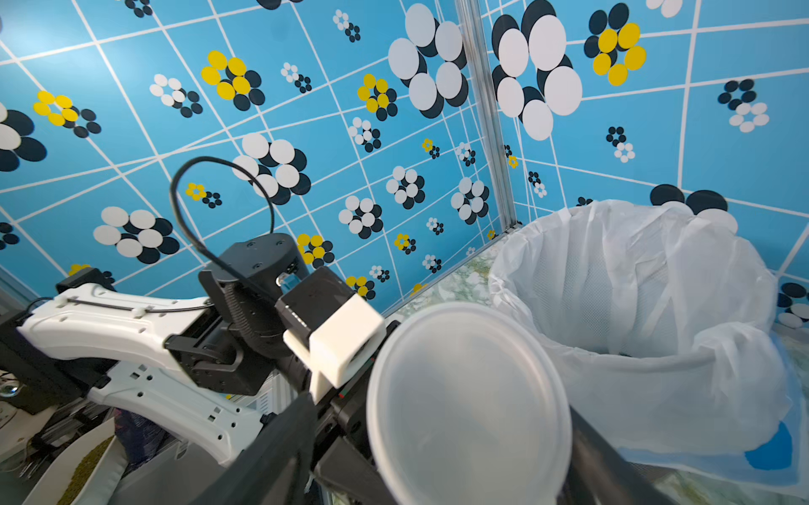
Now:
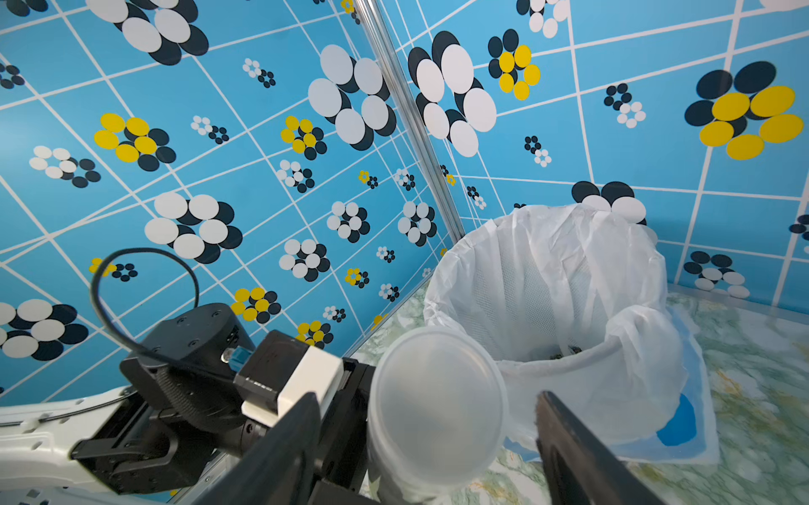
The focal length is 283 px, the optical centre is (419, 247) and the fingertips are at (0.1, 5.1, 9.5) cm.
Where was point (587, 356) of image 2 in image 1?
[673, 362]
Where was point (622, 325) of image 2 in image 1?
[719, 339]
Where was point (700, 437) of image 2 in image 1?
[794, 468]
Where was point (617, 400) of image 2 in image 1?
[695, 413]
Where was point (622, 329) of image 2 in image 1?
[719, 343]
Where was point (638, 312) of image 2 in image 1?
[740, 330]
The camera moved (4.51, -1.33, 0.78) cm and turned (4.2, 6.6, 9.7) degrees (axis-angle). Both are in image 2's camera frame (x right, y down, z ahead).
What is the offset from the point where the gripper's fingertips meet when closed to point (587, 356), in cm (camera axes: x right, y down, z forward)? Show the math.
In image 1: (673, 362)
Lens distortion: small
Corrected for the turn = (673, 362) rotated by (-4.2, -6.6, -9.7) degrees = (641, 335)
Shift in x = 641 − 587 = 54 px
Pixels from centre = 641 − 419 = 222 px
Depth = (focal length × move right − pixels from centre × move ahead) ÷ shift = (283 × 4.51 − 222 × 0.78) ÷ 54 = (1276.33 − 173.16) ÷ 54 = 1103.17 ÷ 54 = 20.4 cm
Right of the camera ≈ 12.1 cm
Down from the camera ≈ 7.3 cm
Offset = (right, down, depth) − fingertips = (12.1, 7.3, 20.4) − (0.1, 5.1, 9.5) = (12.0, 2.2, 10.9) cm
Between the fingers? no
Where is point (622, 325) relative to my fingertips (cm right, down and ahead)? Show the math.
In image 1: (719, 339)
Lens distortion: small
Corrected for the turn = (719, 339) rotated by (-4.2, -6.6, -9.7) degrees = (673, 306)
Shift in x = 673 − 622 = 51 px
Pixels from centre = 673 − 419 = 254 px
Depth = (focal length × move right − pixels from centre × move ahead) ÷ shift = (283 × 4.51 − 254 × 0.78) ÷ 51 = (1276.33 − 198.12) ÷ 51 = 1078.21 ÷ 51 = 21.1 cm
Right of the camera ≈ 15.1 cm
Down from the camera ≈ 5.5 cm
Offset = (right, down, depth) − fingertips = (15.1, 5.5, 21.1) − (0.1, 5.1, 9.5) = (15.0, 0.4, 11.6) cm
Between the fingers? no
